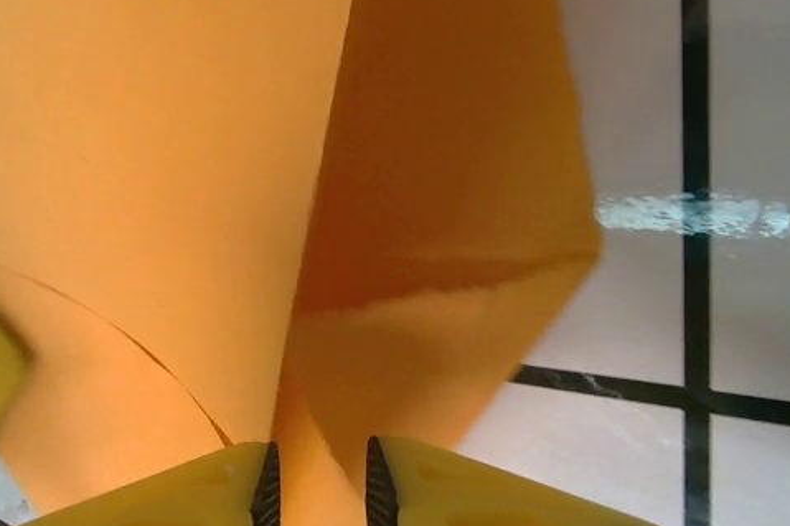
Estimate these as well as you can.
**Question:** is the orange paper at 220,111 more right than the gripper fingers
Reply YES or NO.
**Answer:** NO

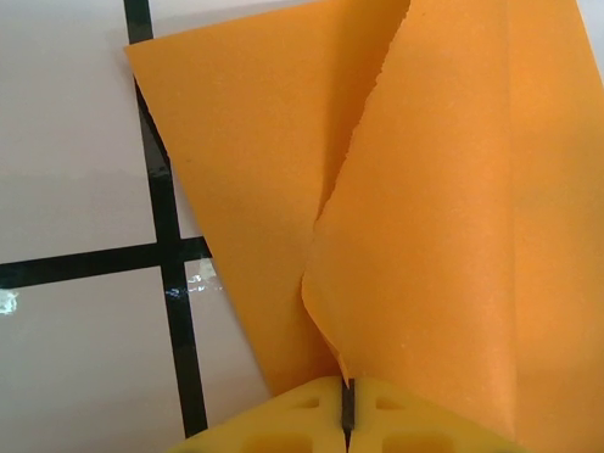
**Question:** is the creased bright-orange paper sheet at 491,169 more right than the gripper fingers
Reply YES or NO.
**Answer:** YES

